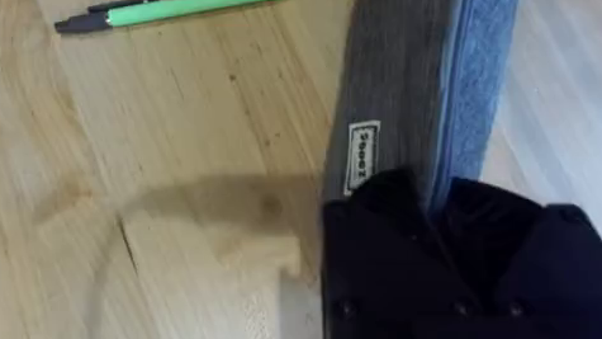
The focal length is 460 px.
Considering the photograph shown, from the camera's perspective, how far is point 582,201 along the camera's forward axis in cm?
26.5

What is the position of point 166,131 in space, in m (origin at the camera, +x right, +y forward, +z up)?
(-0.081, 0.280, 0.023)

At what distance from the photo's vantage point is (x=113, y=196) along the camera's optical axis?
0.28 m

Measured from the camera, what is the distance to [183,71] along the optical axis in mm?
284

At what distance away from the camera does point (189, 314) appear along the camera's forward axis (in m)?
0.27

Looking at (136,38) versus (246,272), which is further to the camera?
(136,38)

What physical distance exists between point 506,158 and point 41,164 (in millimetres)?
277

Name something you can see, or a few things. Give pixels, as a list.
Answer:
- bag [402,65]

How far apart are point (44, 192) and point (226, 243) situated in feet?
0.37

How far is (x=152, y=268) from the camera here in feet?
0.88

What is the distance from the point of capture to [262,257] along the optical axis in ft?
0.88

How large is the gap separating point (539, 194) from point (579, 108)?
59mm

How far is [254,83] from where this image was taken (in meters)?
0.28

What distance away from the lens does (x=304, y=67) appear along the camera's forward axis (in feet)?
0.93

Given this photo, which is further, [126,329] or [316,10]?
[316,10]

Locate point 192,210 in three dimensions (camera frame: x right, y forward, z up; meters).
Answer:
(-0.064, 0.273, -0.024)

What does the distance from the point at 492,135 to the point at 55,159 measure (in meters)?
0.26
